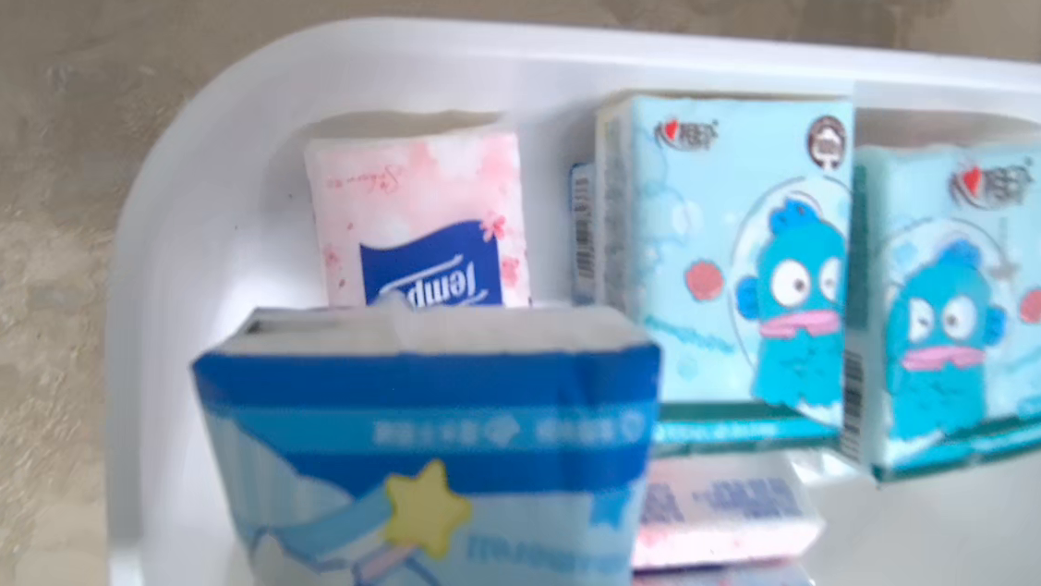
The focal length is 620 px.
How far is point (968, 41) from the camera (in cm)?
19.8
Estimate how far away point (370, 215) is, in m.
0.140
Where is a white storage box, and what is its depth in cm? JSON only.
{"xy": [995, 579], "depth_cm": 19.5}
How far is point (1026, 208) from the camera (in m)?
0.141
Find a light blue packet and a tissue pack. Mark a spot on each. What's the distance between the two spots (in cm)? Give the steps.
Light blue packet: pixel (434, 447), depth ≈ 6.4 cm
Tissue pack: pixel (718, 232), depth ≈ 13.1 cm
Difference in the image plane ≈ 6.4 cm
Depth difference = 13.1 − 6.4 = 6.7 cm
Straight-line distance = √(difference in the image plane² + depth difference²) = √(6.4² + 6.7²) = 9.3 cm
